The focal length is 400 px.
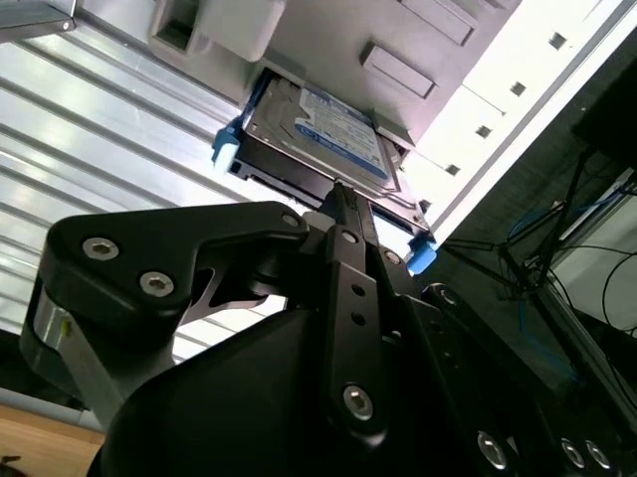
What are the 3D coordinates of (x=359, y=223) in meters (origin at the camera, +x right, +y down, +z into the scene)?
(0.015, -0.005, 0.138)

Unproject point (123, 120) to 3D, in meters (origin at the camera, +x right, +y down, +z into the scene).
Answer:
(-0.159, -0.095, 0.322)

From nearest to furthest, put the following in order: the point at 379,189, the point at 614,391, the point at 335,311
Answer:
the point at 335,311, the point at 379,189, the point at 614,391

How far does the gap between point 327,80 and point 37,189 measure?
0.28m

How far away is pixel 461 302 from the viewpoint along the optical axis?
4.75 inches

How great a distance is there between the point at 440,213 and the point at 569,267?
112.9cm

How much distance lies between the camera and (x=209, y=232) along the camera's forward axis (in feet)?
0.31

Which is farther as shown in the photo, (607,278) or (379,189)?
(607,278)

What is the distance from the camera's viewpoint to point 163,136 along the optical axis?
12.98 inches

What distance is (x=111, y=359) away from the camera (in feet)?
0.23

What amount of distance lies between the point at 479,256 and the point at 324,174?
1.31 metres

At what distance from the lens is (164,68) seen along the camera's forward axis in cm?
30.0

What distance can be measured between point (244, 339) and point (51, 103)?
1.106 ft

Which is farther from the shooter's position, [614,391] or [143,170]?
[614,391]

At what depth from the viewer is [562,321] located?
107.2cm

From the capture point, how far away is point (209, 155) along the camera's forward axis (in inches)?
13.32

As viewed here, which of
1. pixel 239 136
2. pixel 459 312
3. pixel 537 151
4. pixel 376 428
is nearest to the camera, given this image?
pixel 376 428

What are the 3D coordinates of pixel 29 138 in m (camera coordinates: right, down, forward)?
(-0.244, -0.083, 0.331)

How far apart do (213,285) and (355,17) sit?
246mm

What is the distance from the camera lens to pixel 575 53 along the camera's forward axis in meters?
0.29

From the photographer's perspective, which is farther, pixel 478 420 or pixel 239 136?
pixel 239 136

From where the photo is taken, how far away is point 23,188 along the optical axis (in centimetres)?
35.5

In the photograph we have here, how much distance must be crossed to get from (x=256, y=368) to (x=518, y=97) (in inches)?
12.73
